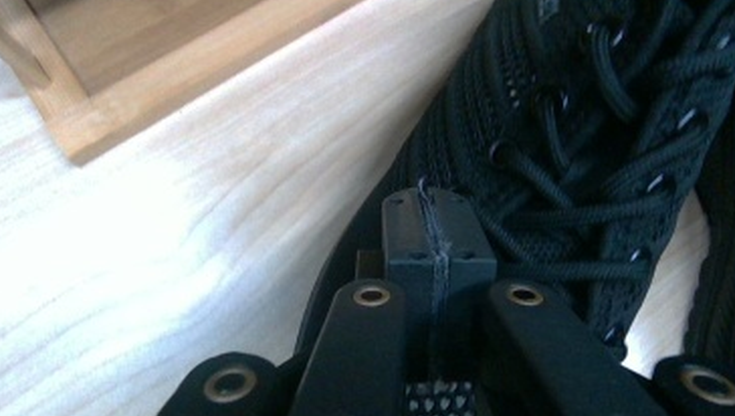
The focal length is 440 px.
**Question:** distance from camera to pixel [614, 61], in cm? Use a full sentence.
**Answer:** The camera is separated from pixel [614, 61] by 11.1 centimetres.

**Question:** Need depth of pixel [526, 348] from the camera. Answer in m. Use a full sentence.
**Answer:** From where the picture was taken, pixel [526, 348] is about 0.063 metres away.

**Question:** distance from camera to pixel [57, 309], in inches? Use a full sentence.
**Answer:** Along the camera's viewing axis, pixel [57, 309] is 7.0 inches out.

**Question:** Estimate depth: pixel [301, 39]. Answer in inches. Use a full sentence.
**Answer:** The estimated depth of pixel [301, 39] from the camera is 8.7 inches.

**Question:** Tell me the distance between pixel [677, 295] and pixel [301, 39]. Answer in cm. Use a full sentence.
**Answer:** The Euclidean distance from pixel [677, 295] to pixel [301, 39] measures 20.8 centimetres.

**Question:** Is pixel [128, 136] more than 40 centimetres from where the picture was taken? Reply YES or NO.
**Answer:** NO

